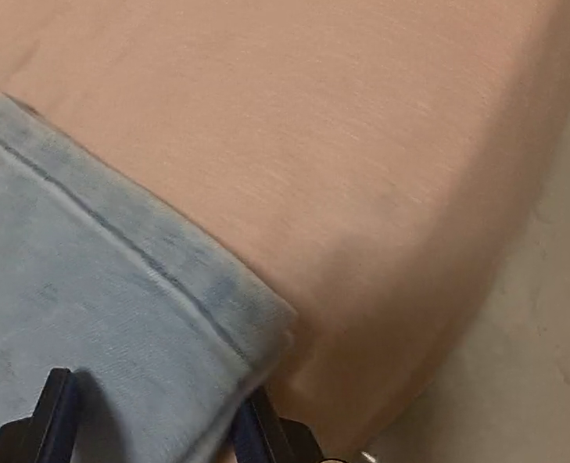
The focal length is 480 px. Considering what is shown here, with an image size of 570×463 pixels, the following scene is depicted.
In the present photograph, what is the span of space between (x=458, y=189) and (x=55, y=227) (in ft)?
0.363

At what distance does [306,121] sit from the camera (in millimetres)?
128

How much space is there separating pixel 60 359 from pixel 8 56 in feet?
0.471

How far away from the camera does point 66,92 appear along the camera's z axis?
15.5 centimetres

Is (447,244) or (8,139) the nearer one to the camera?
(447,244)

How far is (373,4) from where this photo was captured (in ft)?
0.457

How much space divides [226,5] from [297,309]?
0.105 m

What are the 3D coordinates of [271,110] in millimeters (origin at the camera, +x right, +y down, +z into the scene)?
(-3, -33, 131)

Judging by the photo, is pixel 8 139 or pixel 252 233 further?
pixel 8 139

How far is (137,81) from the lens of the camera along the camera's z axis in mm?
148

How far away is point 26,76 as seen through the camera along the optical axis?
6.56 inches

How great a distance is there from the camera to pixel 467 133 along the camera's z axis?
11.9 cm

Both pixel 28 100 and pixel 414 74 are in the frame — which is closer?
pixel 414 74

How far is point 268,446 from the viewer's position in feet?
0.273

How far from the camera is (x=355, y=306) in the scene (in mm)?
107

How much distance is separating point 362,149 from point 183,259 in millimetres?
53

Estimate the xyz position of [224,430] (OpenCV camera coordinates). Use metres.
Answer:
(-0.012, 0.043, 0.097)

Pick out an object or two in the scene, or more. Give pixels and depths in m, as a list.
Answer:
- pants (29, 317): 0.119 m
